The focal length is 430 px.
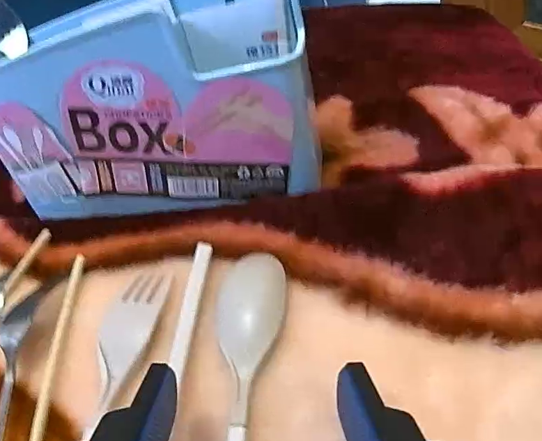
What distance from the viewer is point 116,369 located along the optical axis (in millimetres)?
151

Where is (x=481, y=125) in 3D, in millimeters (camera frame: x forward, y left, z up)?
(230, -126, 60)

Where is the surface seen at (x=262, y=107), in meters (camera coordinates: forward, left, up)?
(0.183, 0.003, 0.050)

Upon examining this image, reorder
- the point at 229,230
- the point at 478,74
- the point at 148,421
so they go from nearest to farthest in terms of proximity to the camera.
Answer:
the point at 148,421 < the point at 229,230 < the point at 478,74

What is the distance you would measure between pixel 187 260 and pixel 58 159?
0.309 feet

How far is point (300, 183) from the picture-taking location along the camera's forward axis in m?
0.21

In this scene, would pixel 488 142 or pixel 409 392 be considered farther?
pixel 488 142

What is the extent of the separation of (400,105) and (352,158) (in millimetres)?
50

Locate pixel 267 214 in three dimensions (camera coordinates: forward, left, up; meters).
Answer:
(0.204, 0.002, 0.003)

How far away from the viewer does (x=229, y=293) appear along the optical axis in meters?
0.17

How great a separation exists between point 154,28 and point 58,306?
0.13 m

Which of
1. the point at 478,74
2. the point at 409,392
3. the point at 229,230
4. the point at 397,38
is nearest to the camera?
the point at 409,392

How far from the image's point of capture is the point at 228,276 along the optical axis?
17.7 centimetres

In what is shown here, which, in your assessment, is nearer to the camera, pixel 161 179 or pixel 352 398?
pixel 352 398

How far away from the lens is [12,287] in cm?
19.9

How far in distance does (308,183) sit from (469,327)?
0.358 ft

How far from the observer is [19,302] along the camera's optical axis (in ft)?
0.59

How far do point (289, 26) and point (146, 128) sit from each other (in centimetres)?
8.6

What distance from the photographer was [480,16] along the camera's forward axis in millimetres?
368

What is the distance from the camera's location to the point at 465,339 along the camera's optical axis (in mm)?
136

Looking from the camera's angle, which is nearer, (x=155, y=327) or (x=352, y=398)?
(x=352, y=398)

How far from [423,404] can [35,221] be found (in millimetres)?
245

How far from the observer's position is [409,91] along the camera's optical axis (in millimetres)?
264
